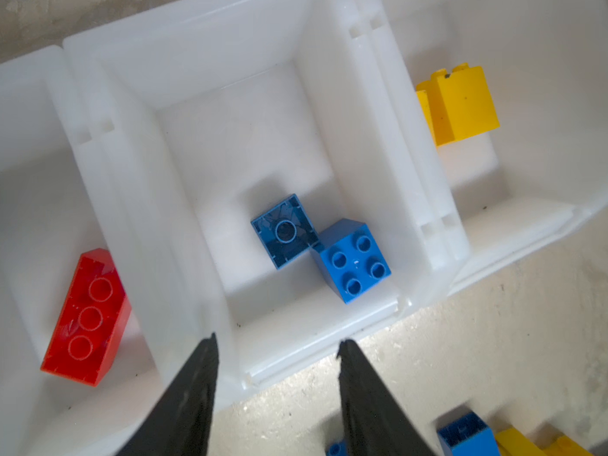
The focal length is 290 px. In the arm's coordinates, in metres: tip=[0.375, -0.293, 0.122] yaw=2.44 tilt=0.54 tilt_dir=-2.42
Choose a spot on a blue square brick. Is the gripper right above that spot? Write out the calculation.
Blue square brick: pixel (283, 232)
Where the gripper would land: (264, 285)
Gap right in the picture ≈ 0.009 m
Gap up in the picture ≈ 0.034 m
Picture right, in the arm's axes = (cos(yaw), sin(yaw)) = (cos(2.44), sin(2.44)) = (-0.764, 0.645)
Picture up, in the arm's axes = (-sin(yaw), cos(yaw)) = (-0.645, -0.764)
Move = gap right × picture right + gap up × picture up = 0.009 × (-0.764, 0.645) + 0.034 × (-0.645, -0.764) = (-0.029, -0.020) m
New position = tip + move = (0.375, -0.293) + (-0.029, -0.020) = (0.346, -0.313) m
Length of the move = √((-0.029)² + (-0.020)²) = 0.035 m
Lined up (within 0.02 m)? 0.035 ≥ 0.02, so no
